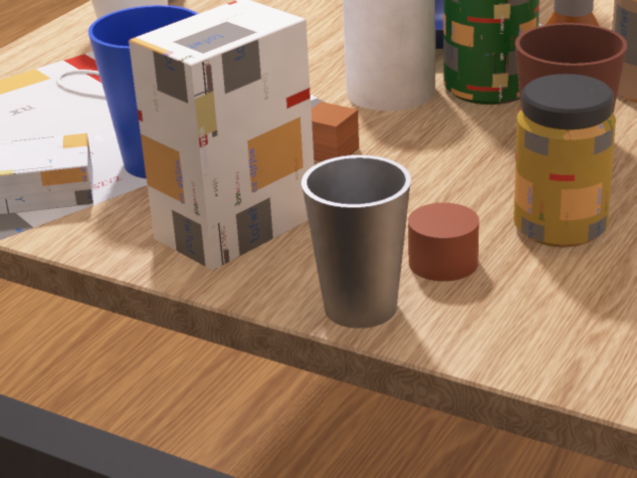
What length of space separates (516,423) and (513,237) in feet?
0.602

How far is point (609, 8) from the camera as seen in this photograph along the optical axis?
1.286m

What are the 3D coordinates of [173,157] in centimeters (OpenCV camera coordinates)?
(-9.7, -5.4, 87.7)

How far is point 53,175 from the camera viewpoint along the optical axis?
971mm

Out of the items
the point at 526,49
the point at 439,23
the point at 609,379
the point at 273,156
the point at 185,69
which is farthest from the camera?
the point at 439,23

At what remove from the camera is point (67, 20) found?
1327 mm

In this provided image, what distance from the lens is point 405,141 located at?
1055 mm

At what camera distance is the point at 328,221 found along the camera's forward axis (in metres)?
0.787

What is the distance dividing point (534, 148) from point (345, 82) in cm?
29.9

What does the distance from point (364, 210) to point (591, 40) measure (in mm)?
296

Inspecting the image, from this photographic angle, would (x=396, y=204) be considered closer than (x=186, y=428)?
Yes

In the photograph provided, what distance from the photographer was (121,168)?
1.037 metres

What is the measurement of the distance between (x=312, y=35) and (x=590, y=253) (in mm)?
462

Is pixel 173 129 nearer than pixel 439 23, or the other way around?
pixel 173 129

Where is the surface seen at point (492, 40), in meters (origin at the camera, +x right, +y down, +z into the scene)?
(0.143, -0.163, 1.072)

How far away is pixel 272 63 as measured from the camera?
2.856 feet

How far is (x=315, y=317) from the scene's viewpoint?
84.4 cm
